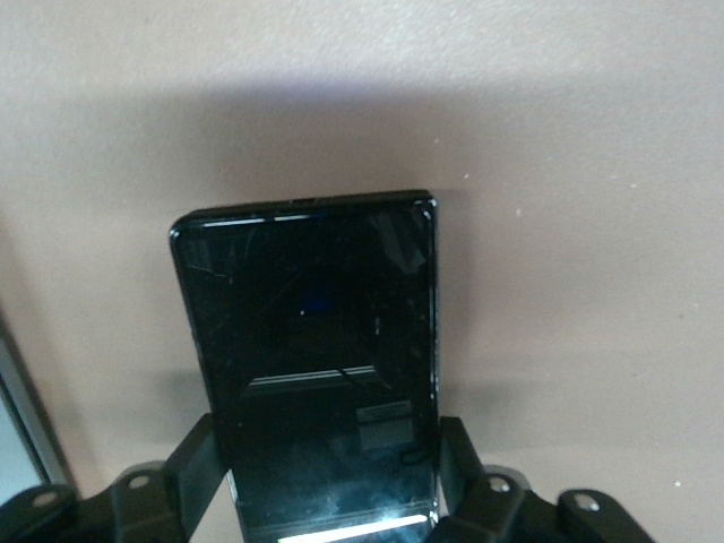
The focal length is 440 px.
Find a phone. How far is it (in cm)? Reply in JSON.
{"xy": [310, 294], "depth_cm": 12.1}
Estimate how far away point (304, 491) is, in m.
0.141
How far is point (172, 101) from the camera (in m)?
0.119
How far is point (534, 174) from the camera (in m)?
0.123
